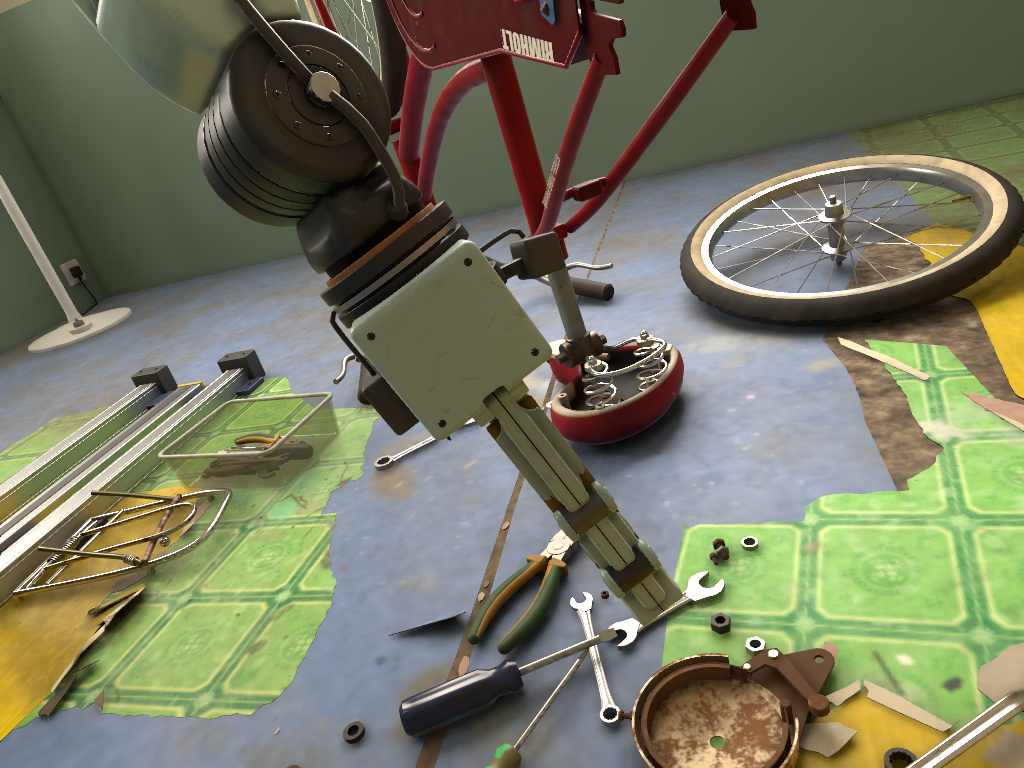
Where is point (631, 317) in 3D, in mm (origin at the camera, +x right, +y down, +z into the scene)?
(206, -114, 1239)

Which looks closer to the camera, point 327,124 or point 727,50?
point 327,124

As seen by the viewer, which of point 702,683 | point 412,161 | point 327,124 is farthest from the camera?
point 412,161

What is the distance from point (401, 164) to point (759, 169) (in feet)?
3.545

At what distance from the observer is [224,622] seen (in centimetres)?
78.1

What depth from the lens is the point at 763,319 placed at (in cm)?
104.5

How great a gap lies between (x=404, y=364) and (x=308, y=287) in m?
1.825

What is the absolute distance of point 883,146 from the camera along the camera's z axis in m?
1.782

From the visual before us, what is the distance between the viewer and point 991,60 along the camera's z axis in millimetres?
1861

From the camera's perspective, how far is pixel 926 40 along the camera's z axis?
187.2cm

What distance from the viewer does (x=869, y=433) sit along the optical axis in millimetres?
773

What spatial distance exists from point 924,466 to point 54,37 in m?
2.864

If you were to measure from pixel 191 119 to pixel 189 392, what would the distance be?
1.428m

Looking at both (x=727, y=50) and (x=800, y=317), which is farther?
(x=727, y=50)

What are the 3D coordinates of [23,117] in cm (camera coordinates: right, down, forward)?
(-175.2, -95.6, 258.4)

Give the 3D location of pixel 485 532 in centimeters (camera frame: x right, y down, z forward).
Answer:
(-2.9, 16.5, 80.0)

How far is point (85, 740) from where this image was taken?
0.678 meters

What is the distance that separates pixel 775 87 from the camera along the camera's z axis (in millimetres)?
2001

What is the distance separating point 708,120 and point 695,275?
1.120 metres

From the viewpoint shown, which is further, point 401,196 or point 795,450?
point 795,450

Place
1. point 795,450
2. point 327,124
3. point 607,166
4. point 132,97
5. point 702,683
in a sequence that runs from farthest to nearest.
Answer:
point 132,97
point 607,166
point 795,450
point 702,683
point 327,124

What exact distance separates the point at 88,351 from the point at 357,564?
1720mm

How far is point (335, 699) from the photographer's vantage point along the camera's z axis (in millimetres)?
639
